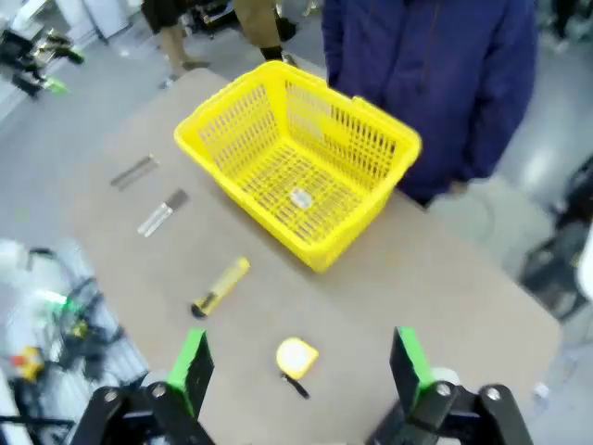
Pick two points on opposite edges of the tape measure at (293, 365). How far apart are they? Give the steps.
Actual size ≈ 5.7 cm
Opposite edges: (276, 362), (310, 369)
Size in pixels = √((310 − 276)² + (369 − 362)²) = 35 px
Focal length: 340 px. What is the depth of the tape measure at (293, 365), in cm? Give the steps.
Distance = focal length × actual size / size in pixels = 340 × 5.7 / 35 = 55.4 cm
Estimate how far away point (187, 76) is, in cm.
94.2
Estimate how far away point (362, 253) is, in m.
0.617
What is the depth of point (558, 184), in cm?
165.3
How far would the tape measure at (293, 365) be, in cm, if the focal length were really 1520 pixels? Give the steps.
Distance = focal length × actual size / size in pixels = 1520 × 5.7 / 35 = 247.5 cm
